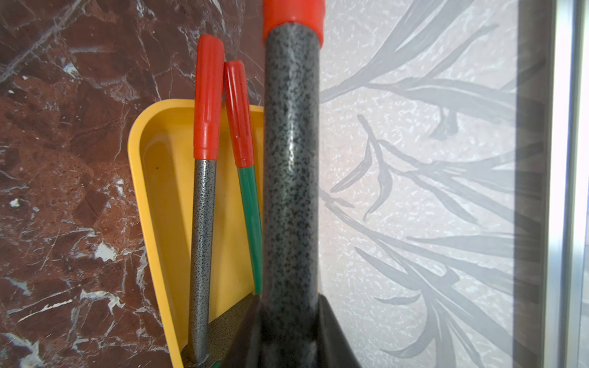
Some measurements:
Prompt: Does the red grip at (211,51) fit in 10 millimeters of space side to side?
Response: no

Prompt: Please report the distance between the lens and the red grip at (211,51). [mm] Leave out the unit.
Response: 200

